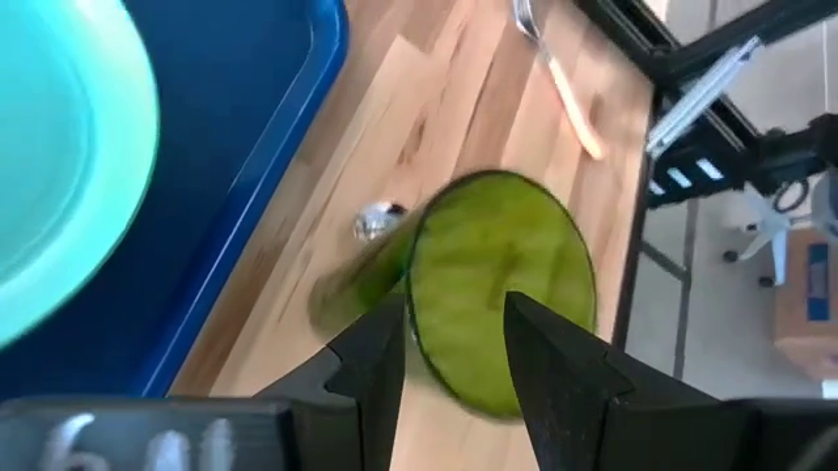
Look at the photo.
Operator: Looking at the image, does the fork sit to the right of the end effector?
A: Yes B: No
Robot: A
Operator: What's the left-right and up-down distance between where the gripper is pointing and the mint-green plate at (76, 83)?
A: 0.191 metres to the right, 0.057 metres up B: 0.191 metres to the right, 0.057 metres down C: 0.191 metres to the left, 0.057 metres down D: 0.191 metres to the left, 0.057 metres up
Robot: D
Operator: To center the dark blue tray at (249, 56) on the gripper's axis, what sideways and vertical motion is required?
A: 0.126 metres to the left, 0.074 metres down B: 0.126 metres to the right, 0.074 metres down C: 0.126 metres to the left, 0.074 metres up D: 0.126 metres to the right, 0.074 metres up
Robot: C
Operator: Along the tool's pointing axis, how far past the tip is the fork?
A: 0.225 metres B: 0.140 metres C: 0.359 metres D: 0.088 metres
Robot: C
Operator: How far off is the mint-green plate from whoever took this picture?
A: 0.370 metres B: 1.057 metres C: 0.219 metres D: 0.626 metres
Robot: C
